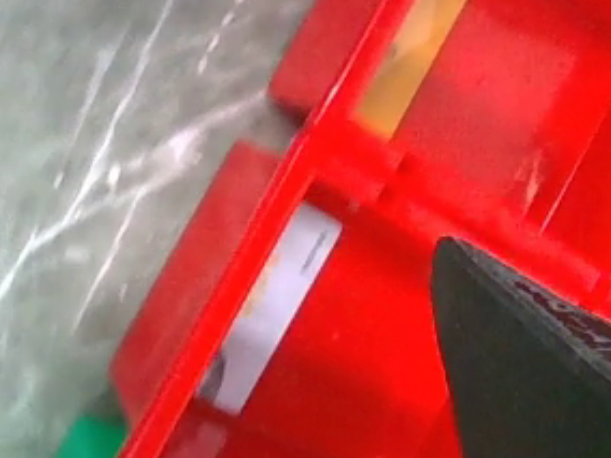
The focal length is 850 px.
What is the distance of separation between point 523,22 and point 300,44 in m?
0.10

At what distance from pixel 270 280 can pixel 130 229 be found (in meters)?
0.06

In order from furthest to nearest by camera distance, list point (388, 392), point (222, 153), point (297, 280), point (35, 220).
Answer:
point (388, 392) → point (297, 280) → point (222, 153) → point (35, 220)

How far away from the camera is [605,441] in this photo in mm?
86

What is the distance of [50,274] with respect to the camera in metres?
0.31

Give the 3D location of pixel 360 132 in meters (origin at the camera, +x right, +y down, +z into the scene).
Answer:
(0.016, -0.029, 0.251)

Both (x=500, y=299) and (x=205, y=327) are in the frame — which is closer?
(x=500, y=299)

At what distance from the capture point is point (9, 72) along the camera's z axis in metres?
0.28

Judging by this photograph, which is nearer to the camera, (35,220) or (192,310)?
(192,310)

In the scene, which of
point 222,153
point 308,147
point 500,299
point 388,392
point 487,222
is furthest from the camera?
point 388,392

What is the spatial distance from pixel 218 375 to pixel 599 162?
186 mm

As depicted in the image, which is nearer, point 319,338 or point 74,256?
point 74,256

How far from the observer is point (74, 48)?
0.951 ft

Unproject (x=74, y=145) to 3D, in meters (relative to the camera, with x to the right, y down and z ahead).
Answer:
(-0.084, -0.030, 0.299)

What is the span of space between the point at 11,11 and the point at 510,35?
0.20 metres

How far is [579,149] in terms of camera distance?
37.9 centimetres

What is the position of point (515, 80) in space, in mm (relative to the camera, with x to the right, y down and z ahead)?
(88, -63, 358)

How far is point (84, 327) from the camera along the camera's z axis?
1.040 ft

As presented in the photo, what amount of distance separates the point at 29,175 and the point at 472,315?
0.21 metres

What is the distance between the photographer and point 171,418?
0.822ft

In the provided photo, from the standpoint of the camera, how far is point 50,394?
31.8 centimetres

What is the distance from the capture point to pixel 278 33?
317mm

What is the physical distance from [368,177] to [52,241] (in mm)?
123
